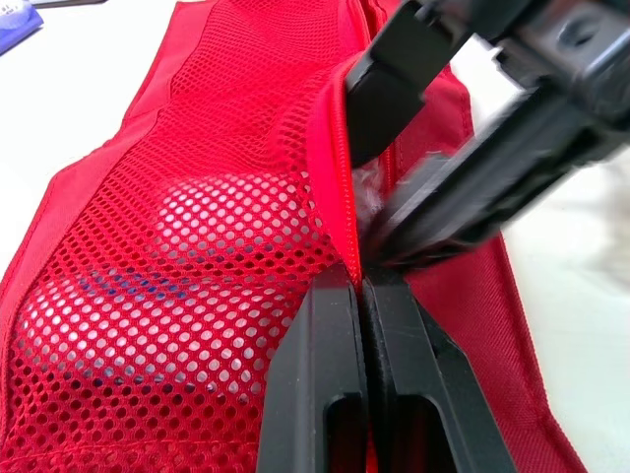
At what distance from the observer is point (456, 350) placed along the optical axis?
0.065 meters

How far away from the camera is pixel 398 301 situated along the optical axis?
2.79 inches

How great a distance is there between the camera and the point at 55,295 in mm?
123

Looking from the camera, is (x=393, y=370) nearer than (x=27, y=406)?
Yes

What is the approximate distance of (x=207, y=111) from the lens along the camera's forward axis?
0.180 m

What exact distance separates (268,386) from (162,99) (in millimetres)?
189

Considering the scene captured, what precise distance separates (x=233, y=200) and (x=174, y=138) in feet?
0.208

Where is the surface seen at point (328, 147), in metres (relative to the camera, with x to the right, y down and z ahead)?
(0.004, -0.027, 0.117)

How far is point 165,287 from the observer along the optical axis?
11.6 cm

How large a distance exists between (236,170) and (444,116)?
8.8 centimetres

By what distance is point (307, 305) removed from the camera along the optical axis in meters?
0.072

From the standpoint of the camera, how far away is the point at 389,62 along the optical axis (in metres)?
0.117

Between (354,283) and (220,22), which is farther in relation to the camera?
(220,22)

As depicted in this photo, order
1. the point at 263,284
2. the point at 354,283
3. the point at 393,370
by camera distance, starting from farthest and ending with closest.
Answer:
the point at 263,284 → the point at 354,283 → the point at 393,370

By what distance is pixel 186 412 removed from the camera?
95mm

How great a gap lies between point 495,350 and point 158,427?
0.094 metres

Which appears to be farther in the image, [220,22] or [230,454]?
[220,22]

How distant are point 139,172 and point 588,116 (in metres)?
0.151

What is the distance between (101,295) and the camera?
0.387 ft

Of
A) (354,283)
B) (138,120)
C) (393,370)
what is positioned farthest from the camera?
(138,120)

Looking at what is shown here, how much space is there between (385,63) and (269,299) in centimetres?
7.9

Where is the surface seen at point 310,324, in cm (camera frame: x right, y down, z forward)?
(-0.1, 1.5, 6.7)

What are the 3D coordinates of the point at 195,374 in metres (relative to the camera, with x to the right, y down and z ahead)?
(-0.031, 0.035, 0.098)
